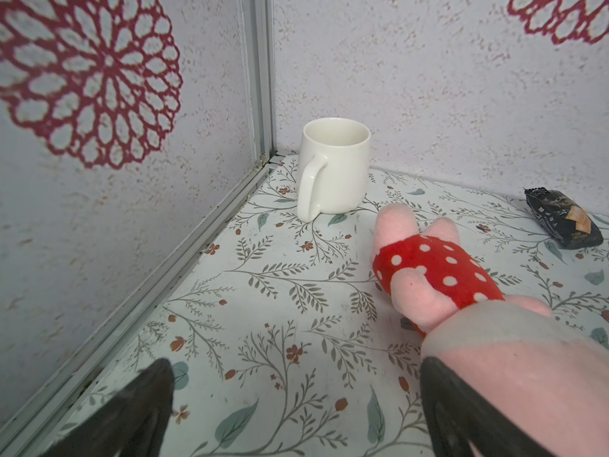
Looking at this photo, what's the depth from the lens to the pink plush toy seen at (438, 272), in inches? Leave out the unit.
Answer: 7.1
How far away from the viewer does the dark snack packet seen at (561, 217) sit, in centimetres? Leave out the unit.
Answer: 29.0
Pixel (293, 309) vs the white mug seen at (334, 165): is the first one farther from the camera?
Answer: no
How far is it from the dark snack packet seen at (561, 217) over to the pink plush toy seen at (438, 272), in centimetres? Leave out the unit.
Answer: 23.0
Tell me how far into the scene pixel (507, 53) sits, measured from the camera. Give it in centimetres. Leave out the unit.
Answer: 31.0
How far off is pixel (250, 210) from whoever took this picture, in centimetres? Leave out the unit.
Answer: 33.3
